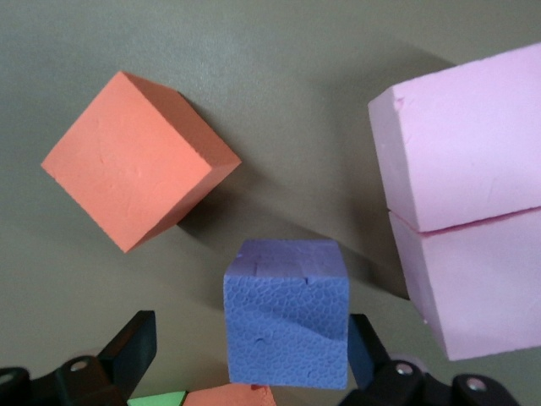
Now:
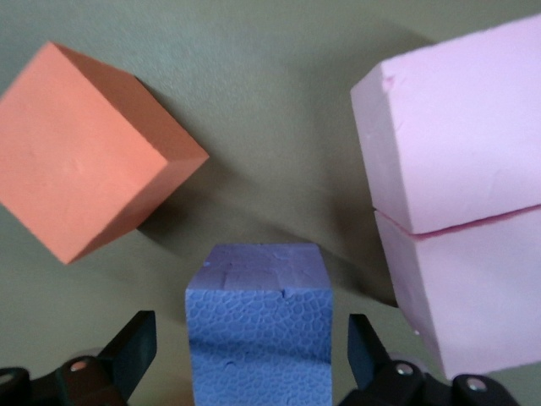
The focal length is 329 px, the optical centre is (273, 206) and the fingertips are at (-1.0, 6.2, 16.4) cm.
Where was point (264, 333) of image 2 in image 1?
[290, 314]
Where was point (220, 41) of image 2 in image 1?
[252, 60]
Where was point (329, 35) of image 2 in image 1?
[349, 55]
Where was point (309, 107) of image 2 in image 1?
[331, 119]
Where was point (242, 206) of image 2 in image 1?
[269, 206]
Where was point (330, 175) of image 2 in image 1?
[349, 179]
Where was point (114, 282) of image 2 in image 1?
[158, 270]
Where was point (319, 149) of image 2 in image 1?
[339, 155]
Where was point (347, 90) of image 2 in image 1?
[365, 104]
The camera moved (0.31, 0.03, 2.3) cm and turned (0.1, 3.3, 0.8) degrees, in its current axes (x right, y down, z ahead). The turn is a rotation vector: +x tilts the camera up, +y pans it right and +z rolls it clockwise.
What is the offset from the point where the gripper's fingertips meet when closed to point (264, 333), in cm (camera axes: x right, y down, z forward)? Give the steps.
Same point in image 1: (290, 314)
Lens distortion: small
With the camera's turn undone = (290, 314) rotated by (-0.1, -3.3, -0.8) degrees = (273, 314)
Disparity in y = 314 - 333 = -19 px
Pixels from centre = 314 - 206 = 108 px
Depth = (focal length × move down - pixels from centre × move ahead) / disparity = (329 × 0.03 - 108 × 2.3) / (-19) = (9.87 - 248.4) / (-19) = -238.53 / (-19) = 12.6 cm
Right of the camera = (x - centre x) × depth / focal length = (264 - 273) × 12.6 / 329 = -0.3 cm
Down from the camera = (y - centre y) × depth / focal length = (333 - 206) × 12.6 / 329 = 4.9 cm
Offset = (right, down, depth) - fingertips = (-0.3, 4.9, 12.6) - (-1.0, 6.2, 16.4) = (0.7, -1.3, -3.8) cm
Between the fingers? maybe
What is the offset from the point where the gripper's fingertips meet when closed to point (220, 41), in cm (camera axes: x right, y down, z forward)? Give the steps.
Same point in image 1: (252, 60)
Lens distortion: small, but the parallax is too slight for a reliable depth
Estimated depth ≈ 16.7 cm
Right of the camera = (x - centre x) × depth / focal length = (220 - 273) × 16.7 / 329 = -2.7 cm
Down from the camera = (y - centre y) × depth / focal length = (41 - 206) × 16.7 / 329 = -8.4 cm
Offset = (right, down, depth) - fingertips = (-2.7, -8.4, 16.7) - (-1.0, 6.2, 16.4) = (-1.7, -14.6, 0.3) cm
Between the fingers? no
